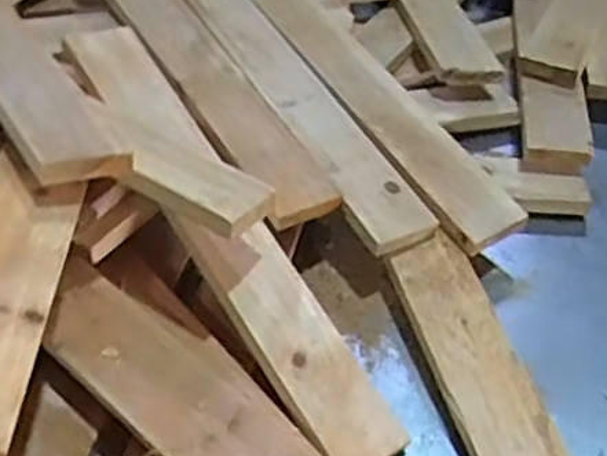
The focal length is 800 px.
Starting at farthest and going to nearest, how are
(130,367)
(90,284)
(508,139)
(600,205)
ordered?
(508,139) → (600,205) → (90,284) → (130,367)

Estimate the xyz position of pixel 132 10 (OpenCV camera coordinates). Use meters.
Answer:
(-0.187, -0.239, 0.884)

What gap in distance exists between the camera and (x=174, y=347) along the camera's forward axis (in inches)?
25.66

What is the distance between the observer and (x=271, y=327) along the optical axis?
664 millimetres

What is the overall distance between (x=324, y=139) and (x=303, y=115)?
1.49 inches

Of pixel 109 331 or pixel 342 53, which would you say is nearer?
pixel 109 331

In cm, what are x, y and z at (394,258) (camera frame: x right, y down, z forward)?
(8.4, 2.8, 73.5)

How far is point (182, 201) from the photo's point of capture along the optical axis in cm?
63.0

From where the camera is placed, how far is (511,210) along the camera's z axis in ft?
2.556

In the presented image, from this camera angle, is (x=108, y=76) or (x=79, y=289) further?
(x=108, y=76)

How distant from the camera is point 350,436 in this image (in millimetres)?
623

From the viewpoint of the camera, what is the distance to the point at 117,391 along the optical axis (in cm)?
61.7

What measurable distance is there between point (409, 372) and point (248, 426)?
174 mm

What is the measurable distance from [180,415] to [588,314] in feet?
1.286

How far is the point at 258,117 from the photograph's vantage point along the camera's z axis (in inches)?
31.62

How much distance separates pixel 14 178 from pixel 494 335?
0.414m

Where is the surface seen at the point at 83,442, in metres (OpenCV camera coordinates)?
(-0.169, 0.165, 0.630)

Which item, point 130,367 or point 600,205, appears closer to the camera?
point 130,367

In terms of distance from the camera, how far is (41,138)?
61.5cm

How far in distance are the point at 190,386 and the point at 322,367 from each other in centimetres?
10.7

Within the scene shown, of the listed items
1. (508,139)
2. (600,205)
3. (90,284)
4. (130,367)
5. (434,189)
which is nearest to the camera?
(130,367)

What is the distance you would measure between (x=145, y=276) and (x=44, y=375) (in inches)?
4.61

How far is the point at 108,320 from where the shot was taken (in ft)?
2.171
